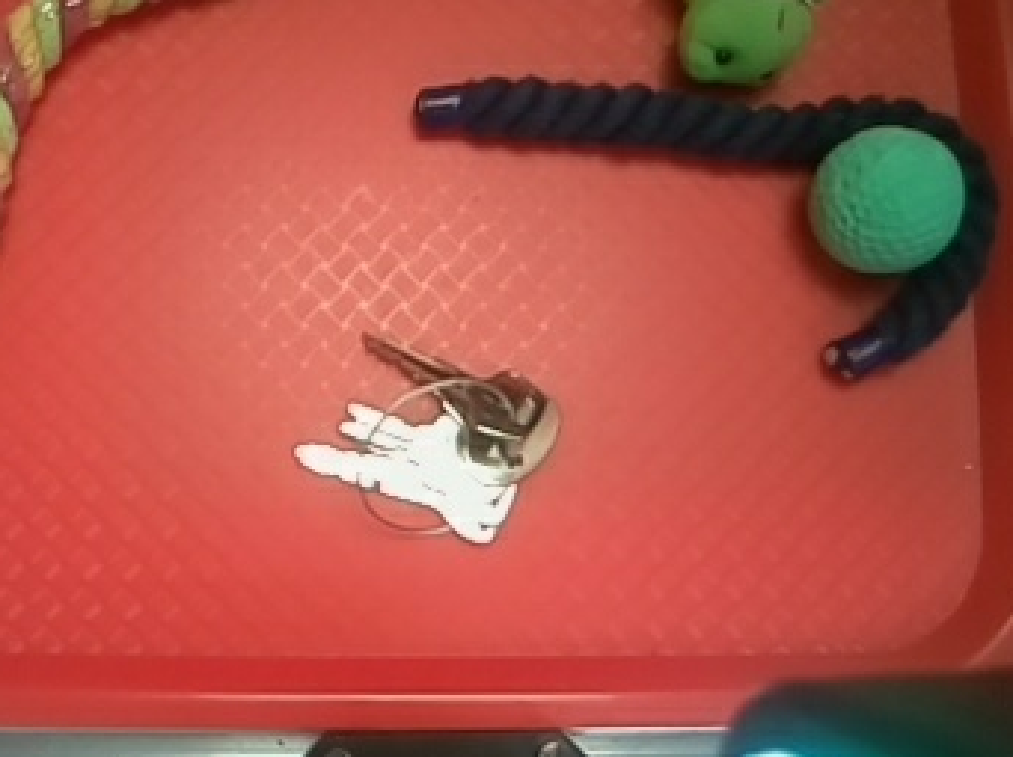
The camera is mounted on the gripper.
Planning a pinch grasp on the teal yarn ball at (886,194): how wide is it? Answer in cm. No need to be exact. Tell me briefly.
Roughly 4 cm.
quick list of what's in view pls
red tray, keys on a ring with a white tag, dark rope, green textured ball, lime green toy, multicolored twisted rope, part of the gripper
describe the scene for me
A red textured tray fills most of the view, with a set of keys and a white tag near the middle. A dark rope curls around a green ball on the right, with a lime green toy partly cut off at the top and a colorful twisted rope at the top left. A dark, blurry part with a teal glow shows at the bottom right.
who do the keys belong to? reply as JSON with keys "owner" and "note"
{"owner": null, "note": "can't tell from the photo"}
